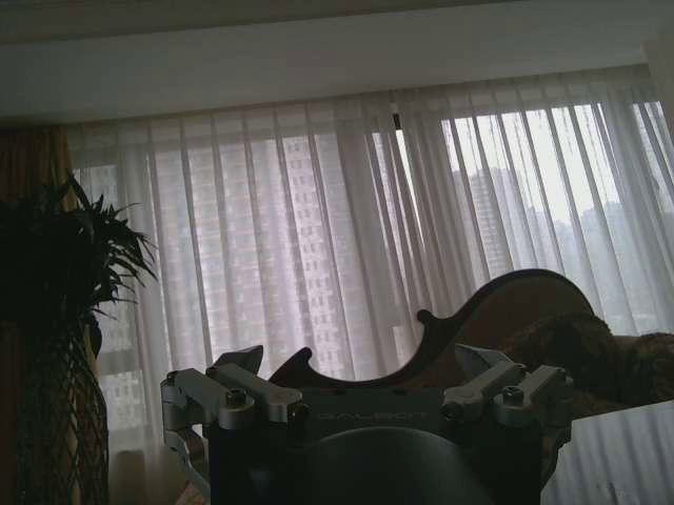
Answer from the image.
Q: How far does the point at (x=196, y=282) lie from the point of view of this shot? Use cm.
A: Estimated at 233 cm.
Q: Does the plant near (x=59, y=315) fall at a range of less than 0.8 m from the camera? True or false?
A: false
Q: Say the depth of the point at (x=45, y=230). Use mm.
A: The depth is 1441 mm.
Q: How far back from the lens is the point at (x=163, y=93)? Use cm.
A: Depth: 209 cm.
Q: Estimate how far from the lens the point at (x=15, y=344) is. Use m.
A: The camera is 1.99 m from the point at (x=15, y=344).
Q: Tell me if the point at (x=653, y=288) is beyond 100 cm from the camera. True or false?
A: true
